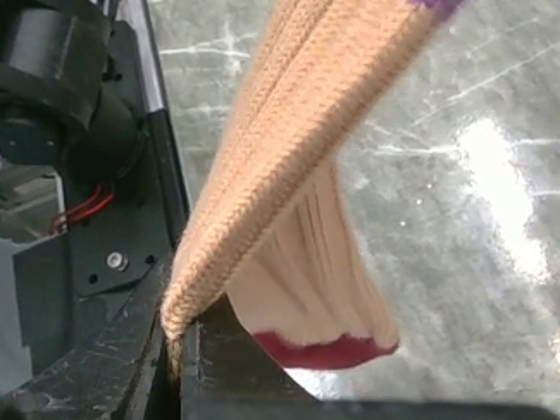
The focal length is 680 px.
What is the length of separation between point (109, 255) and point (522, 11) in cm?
29.2

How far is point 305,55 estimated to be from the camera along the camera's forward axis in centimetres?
9.2

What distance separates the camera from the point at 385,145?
1.348ft

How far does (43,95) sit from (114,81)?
0.501 feet

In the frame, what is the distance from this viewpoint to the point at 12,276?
44.4 cm

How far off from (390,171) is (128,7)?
0.241 metres

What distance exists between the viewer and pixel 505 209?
0.380 meters

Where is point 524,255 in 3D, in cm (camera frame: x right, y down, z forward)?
(12.7, 2.4, 36.9)

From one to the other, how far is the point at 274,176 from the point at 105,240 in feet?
1.141

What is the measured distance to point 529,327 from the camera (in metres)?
0.356

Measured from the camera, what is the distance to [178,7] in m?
0.490

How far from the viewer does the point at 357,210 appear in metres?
0.401

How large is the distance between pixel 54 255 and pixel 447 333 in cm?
24.9

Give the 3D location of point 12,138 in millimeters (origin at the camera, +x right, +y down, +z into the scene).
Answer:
(-142, -38, 347)

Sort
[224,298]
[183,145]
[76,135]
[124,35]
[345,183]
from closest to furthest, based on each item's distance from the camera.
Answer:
[224,298] < [76,135] < [345,183] < [183,145] < [124,35]

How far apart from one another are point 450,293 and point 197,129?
192 millimetres

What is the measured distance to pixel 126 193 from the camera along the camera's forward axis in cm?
43.4

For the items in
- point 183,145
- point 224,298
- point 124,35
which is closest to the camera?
point 224,298

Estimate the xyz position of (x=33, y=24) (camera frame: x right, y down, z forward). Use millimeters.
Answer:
(-124, -93, 326)

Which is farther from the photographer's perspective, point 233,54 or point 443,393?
point 233,54

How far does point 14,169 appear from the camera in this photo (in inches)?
18.37

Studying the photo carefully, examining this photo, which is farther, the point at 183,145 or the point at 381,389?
the point at 183,145

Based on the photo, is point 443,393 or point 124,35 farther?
point 124,35
